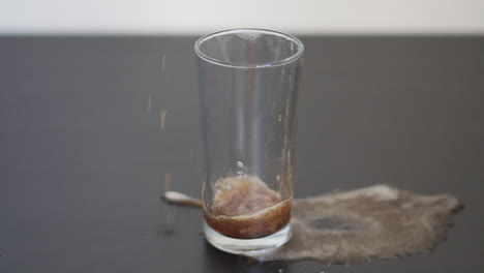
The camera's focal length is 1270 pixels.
> distance from camera to the glass base at 246,242, in meters? No need to be exact. Answer in JSON.
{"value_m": 0.84}
> What distance is the drinking glass at 248,137 from the camera at, in meters? No need to be exact. Answer in JSON.
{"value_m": 0.84}
> Find the distance between the glass rim at 249,31 and the camera. Use meters. No need to be exact. Answer in JSON.
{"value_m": 0.86}
> What's the camera depth reading for pixel 246,218, in meters? No need to be exact. Answer in JSON.
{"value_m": 0.83}
> Give the 3D distance separating the glass base at 246,242 and pixel 126,230. Use meters. No need to be exact. Answer in JSON.
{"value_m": 0.09}
> In this picture, how far from the camera is pixel 126,230, in meters? No need to be exact. Answer in JSON.
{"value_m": 0.87}
